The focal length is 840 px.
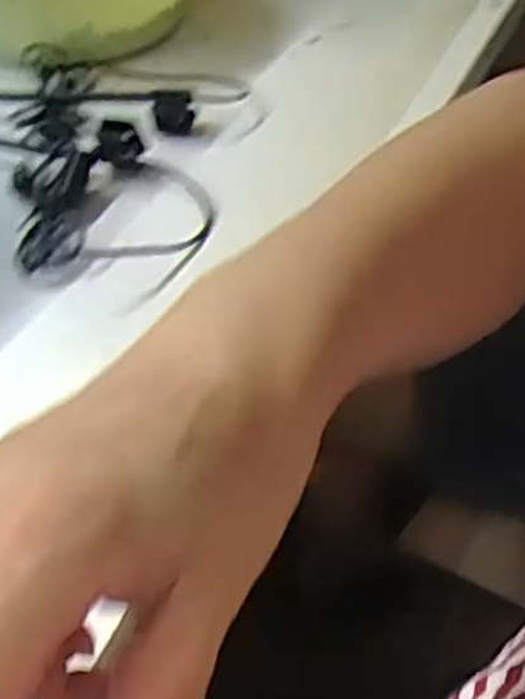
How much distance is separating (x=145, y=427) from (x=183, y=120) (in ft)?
1.456

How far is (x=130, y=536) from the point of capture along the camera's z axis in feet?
0.537

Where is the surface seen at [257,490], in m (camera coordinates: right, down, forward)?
(-0.001, 0.032, 0.186)

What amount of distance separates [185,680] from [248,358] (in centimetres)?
7.4

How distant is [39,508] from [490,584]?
56.8 cm

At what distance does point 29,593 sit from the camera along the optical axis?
0.154 meters

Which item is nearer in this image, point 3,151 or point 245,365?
point 245,365

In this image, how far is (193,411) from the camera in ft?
0.595

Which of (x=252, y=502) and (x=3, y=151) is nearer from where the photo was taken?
(x=252, y=502)

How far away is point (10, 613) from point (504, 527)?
595 millimetres

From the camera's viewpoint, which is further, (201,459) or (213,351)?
(213,351)

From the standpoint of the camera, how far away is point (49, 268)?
0.460 metres

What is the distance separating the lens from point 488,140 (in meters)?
0.315

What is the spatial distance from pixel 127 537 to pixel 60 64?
1.854ft

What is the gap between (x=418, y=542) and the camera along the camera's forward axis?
691 mm

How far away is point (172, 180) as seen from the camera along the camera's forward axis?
0.520m

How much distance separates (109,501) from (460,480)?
563 millimetres

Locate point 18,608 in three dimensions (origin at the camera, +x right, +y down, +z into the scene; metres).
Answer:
(-0.046, 0.049, 0.153)

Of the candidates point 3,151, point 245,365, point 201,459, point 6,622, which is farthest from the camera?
point 3,151

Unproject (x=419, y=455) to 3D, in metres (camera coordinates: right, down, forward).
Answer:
(0.126, 0.086, 0.665)

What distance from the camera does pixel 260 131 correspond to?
592 mm

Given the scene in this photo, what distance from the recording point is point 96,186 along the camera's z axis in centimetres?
53.2

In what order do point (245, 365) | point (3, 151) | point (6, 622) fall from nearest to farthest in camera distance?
1. point (6, 622)
2. point (245, 365)
3. point (3, 151)
